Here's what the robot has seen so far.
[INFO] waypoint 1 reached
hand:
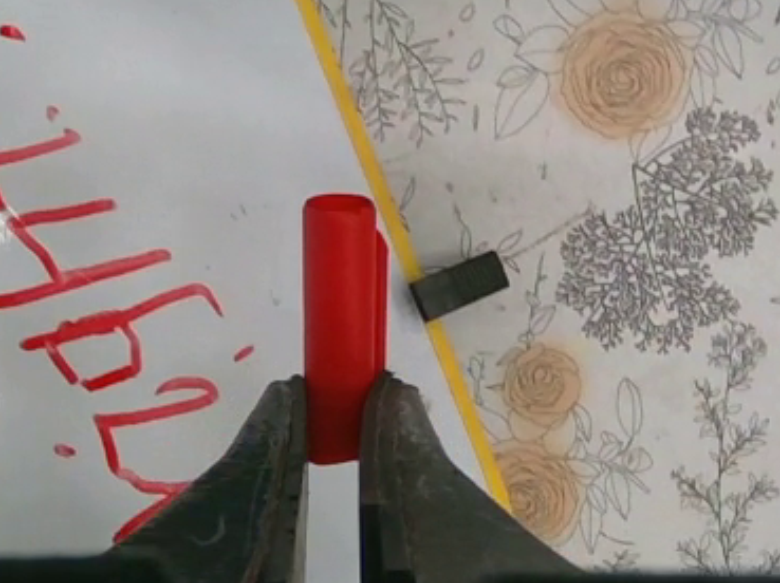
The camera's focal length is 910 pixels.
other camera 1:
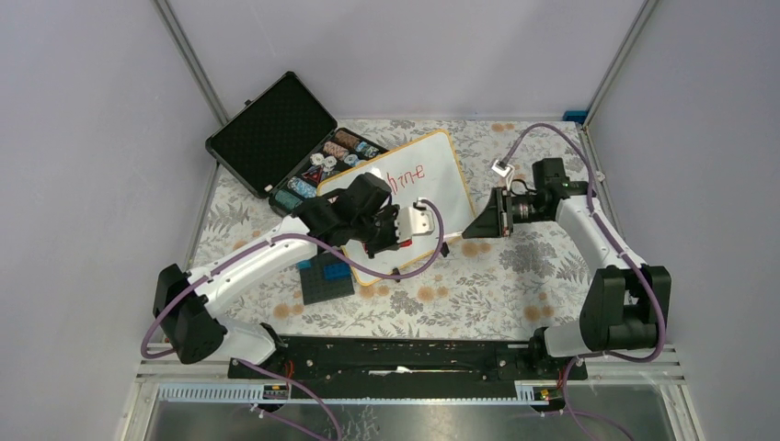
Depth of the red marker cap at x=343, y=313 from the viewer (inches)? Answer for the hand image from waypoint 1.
Approximately 5.3 inches

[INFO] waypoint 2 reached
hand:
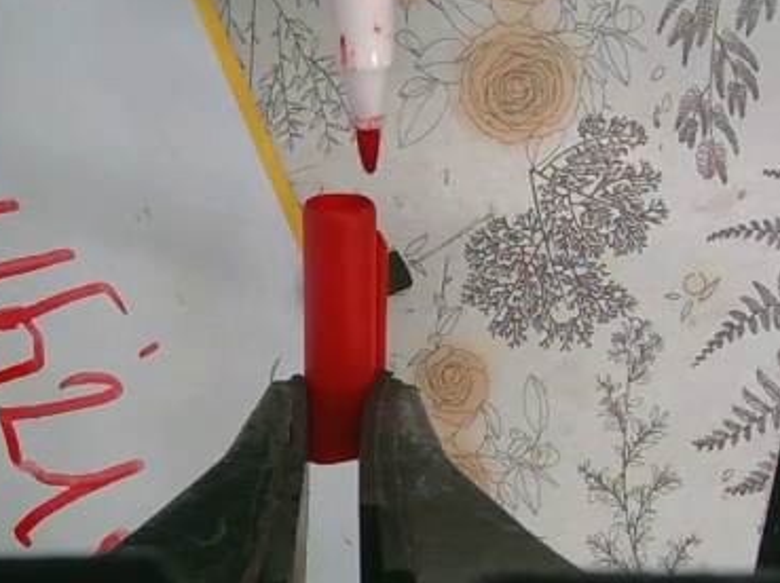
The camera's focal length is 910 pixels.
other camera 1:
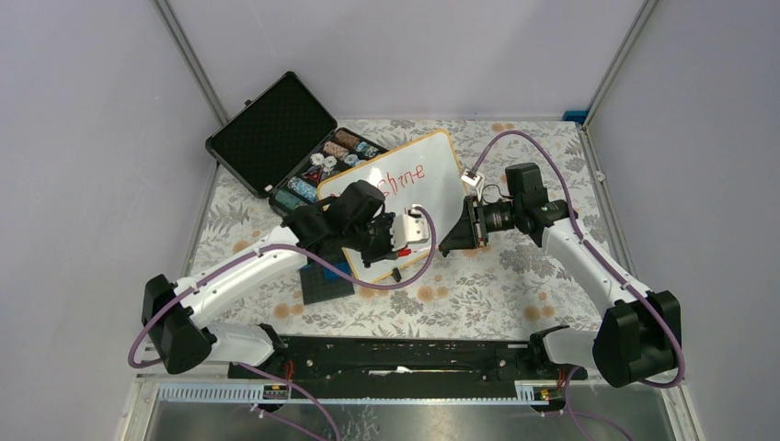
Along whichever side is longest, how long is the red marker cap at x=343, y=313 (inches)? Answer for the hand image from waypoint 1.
Approximately 1.5 inches

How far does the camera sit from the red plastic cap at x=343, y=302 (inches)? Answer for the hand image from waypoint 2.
Approximately 5.3 inches

